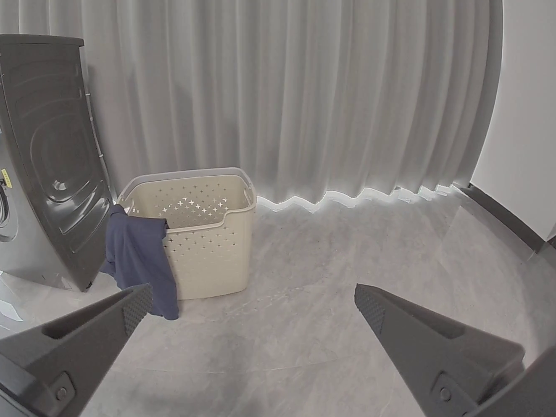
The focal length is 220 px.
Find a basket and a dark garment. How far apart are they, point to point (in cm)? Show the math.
Basket: pixel (206, 207), depth ≈ 77.4 cm
Dark garment: pixel (134, 241), depth ≈ 45.6 cm
Gap in the image plane ≈ 12.1 cm
Depth gap = 77.4 - 45.6 = 31.8 cm
Straight-line distance = √(gap in the image plane² + depth gap²) = √(12.1² + 31.8²) = 34.0 cm
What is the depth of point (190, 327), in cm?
56.2
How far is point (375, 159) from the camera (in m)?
1.099
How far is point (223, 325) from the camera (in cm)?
57.3
